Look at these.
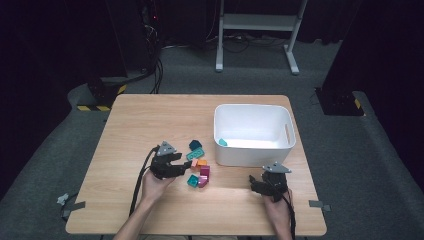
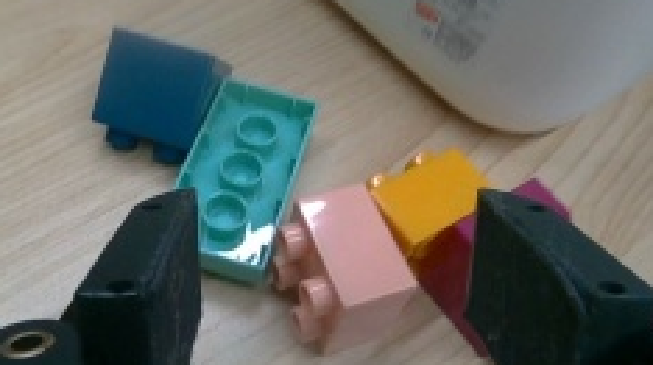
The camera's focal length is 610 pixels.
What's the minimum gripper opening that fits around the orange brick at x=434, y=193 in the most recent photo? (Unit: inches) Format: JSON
{"result_in": 0.8}
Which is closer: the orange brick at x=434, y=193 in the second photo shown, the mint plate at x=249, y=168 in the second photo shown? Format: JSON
{"result": "orange brick"}
